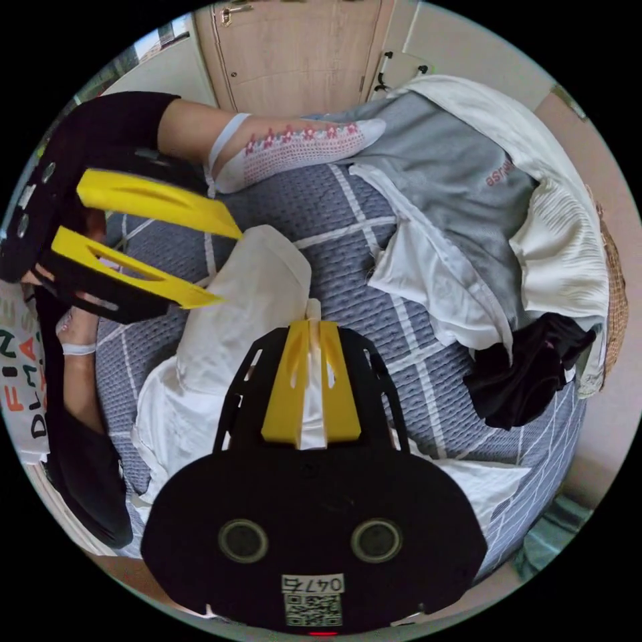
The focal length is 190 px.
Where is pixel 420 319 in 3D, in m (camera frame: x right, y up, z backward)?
(0.125, 0.007, -0.220)

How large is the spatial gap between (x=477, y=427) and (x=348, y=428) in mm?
298

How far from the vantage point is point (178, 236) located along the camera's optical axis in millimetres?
227

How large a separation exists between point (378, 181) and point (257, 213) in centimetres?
18.1

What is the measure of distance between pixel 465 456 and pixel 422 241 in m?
0.330

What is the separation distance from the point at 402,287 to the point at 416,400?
14.4 centimetres

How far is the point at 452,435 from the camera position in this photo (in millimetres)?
204

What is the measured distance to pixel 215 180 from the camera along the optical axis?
0.215 metres

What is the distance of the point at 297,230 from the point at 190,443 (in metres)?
0.341

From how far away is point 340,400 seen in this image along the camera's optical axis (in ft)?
0.233

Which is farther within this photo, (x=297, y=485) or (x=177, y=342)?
(x=177, y=342)

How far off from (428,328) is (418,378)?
0.065 m

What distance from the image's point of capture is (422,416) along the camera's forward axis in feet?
0.692

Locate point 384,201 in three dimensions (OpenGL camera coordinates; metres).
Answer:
(0.089, 0.180, -0.229)

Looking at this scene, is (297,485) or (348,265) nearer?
(297,485)

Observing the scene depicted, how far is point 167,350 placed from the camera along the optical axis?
0.704ft

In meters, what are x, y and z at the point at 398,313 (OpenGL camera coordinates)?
(0.094, 0.014, -0.221)

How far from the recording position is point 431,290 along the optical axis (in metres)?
0.200

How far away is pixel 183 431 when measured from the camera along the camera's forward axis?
20.2cm

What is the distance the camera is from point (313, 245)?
8.91 inches
